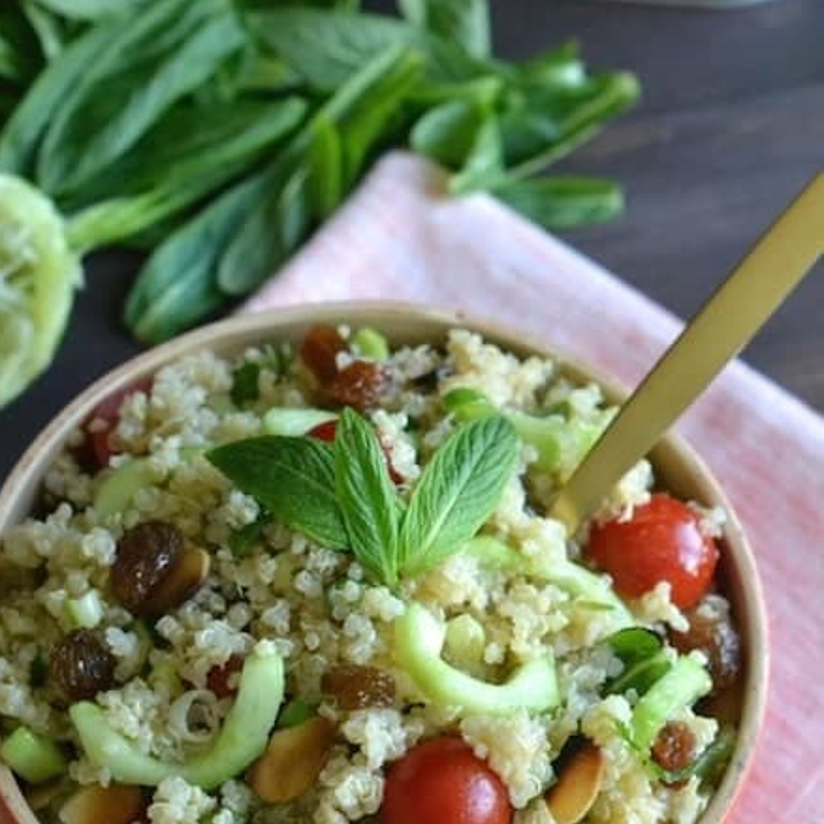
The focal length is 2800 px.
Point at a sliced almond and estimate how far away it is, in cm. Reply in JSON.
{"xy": [576, 785], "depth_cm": 50.9}
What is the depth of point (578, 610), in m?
0.524
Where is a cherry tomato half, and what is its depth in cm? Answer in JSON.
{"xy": [444, 808], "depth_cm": 49.7}
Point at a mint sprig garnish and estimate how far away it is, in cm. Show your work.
Pixel: (369, 495)
Opposite edges: (211, 461), (497, 499)
Size in pixels = sqrt((497 - 211)^2 + (499 - 461)^2) = 289 px
True size: about 5.3 cm
Depth = focal length * true size / size in pixels = 2800 * 5.3 / 289 = 51.3 cm
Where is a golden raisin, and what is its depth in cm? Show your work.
Pixel: (157, 569)
Opposite edges: (115, 593), (198, 548)
Size in pixels = sqrt((198 - 115)^2 + (593 - 548)^2) = 94 px
True size: about 1.8 cm
Depth = focal length * true size / size in pixels = 2800 * 1.8 / 94 = 53.6 cm
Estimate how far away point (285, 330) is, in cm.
58.3
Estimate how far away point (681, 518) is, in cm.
54.7
